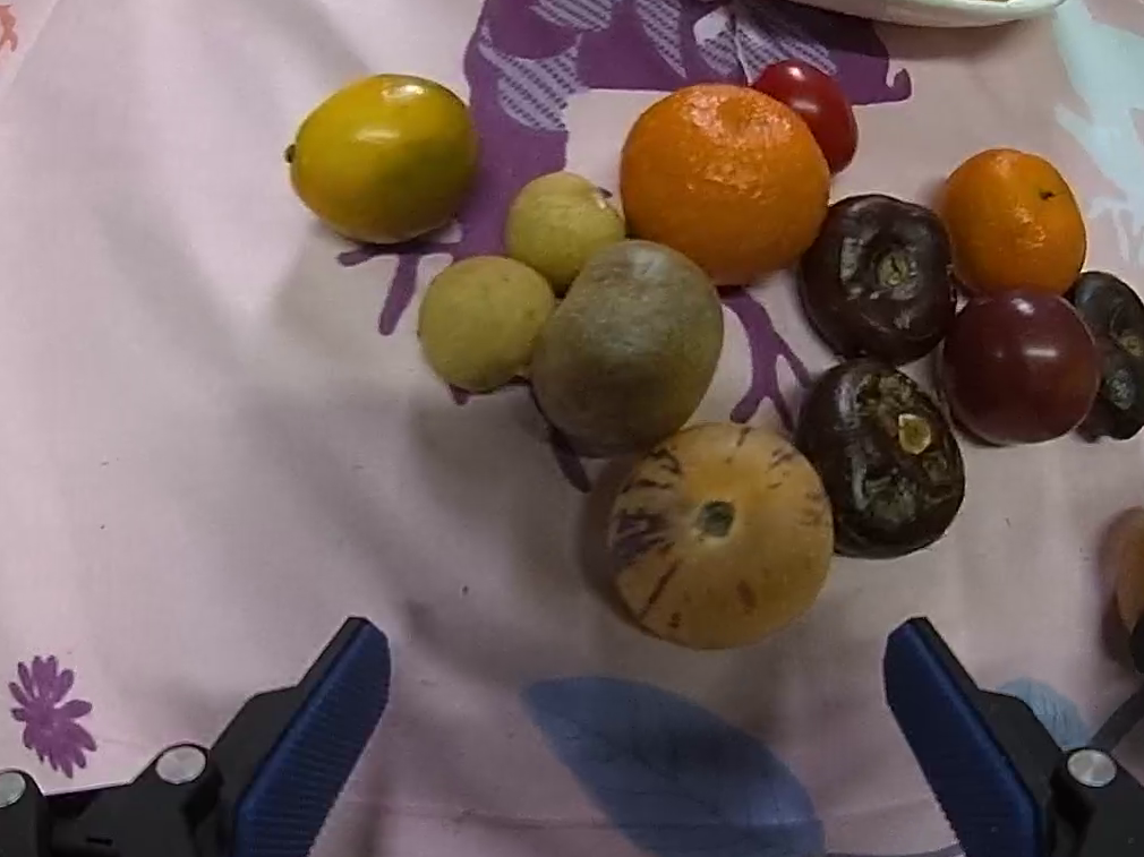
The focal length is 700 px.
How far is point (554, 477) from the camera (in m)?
0.147
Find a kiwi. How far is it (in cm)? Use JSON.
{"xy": [628, 349], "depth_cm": 12.4}
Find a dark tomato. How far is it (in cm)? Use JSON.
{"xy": [1021, 366], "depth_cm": 13.8}
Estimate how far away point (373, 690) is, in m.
0.106
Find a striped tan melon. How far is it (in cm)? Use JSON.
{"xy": [706, 534], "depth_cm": 11.7}
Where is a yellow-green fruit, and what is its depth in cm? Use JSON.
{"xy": [383, 154], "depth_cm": 12.8}
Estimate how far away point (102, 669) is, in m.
0.116
